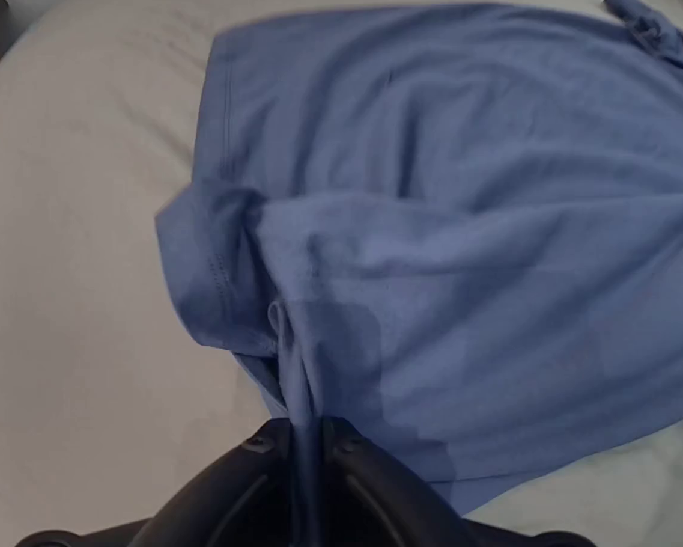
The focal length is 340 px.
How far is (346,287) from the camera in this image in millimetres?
137

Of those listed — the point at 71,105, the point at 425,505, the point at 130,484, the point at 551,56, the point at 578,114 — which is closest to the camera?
the point at 425,505

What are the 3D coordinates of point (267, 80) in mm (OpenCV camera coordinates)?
(-47, -130, 202)

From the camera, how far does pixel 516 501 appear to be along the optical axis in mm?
111

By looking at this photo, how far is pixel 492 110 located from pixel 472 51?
0.066 m

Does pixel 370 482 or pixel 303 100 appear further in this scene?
pixel 303 100

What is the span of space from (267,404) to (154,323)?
0.226 ft

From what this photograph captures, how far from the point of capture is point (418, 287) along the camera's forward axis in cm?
13.5

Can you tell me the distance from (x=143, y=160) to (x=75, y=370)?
0.138 m

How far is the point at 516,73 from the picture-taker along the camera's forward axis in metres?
0.195

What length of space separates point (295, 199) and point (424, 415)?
11.2 cm

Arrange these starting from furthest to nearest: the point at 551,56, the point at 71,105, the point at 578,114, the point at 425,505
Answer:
the point at 71,105
the point at 551,56
the point at 578,114
the point at 425,505

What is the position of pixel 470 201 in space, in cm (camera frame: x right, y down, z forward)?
(6.3, -3.5, 15.8)

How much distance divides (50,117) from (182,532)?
392mm

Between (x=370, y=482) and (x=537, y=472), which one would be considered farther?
(x=537, y=472)

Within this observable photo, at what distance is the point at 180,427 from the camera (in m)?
0.126

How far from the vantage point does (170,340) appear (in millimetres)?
141

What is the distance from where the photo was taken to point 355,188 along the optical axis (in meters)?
0.163

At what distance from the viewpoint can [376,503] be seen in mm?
66

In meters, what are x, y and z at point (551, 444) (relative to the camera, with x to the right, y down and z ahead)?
(0.092, 0.072, 0.118)

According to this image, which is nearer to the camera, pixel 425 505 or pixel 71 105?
pixel 425 505

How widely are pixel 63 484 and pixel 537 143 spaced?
1.053 ft

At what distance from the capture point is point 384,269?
13.8 cm
